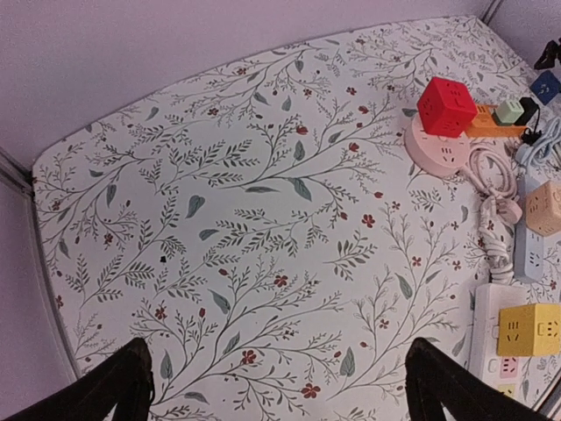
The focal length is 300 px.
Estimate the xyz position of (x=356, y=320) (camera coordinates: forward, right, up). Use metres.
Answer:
(0.305, 0.086, -0.126)

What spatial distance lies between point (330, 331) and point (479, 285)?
212 mm

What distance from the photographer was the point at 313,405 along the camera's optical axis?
26.7cm

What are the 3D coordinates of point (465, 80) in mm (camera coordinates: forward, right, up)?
(477, 372, 248)

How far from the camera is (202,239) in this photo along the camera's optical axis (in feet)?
1.086

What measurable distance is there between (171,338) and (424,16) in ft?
2.601

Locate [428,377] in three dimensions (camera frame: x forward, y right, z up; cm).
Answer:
(7.6, 4.8, -5.4)

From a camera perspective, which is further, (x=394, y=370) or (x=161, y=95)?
(x=161, y=95)

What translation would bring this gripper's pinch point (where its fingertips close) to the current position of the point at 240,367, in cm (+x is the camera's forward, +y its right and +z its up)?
(18.7, -3.9, -11.6)

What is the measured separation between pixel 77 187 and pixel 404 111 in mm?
494

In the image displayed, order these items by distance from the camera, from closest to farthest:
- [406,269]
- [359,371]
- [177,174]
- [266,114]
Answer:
[359,371], [406,269], [177,174], [266,114]

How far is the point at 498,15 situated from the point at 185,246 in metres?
1.012

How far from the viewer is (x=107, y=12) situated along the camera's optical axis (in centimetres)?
26.5

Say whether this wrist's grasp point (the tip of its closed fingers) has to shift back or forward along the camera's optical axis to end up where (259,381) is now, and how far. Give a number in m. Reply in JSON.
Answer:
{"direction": "forward", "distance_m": 0.183}

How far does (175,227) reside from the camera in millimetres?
335

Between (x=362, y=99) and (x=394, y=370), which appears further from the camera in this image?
(x=362, y=99)

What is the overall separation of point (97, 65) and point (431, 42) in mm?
622

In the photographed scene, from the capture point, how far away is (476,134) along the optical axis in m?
0.410

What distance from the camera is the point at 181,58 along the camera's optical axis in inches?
15.34

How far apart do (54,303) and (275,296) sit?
27.9 centimetres

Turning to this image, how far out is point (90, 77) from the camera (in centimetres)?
32.7

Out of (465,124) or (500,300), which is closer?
(500,300)

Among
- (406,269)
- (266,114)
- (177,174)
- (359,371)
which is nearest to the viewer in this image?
(359,371)

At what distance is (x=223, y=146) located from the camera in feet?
1.247

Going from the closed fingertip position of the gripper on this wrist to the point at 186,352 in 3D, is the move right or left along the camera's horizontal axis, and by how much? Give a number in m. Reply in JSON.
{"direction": "left", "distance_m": 0.098}

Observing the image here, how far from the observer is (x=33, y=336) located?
0.258 metres

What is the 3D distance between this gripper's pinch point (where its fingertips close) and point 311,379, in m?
0.230
